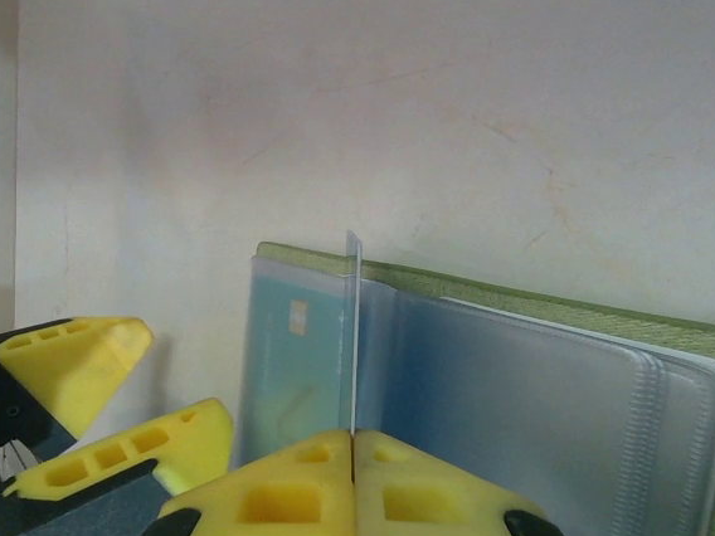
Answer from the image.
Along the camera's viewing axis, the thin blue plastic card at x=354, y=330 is 13.6 centimeters out.
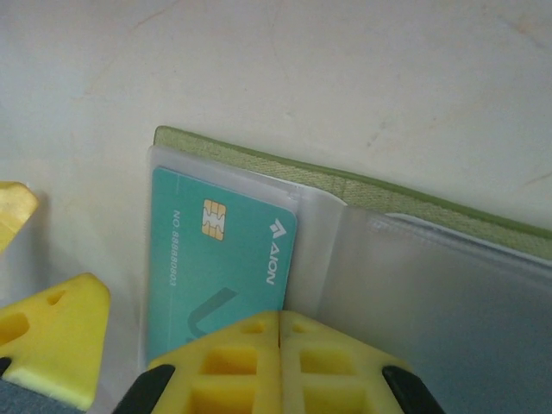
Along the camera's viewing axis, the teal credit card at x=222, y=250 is 10.5 centimeters out.
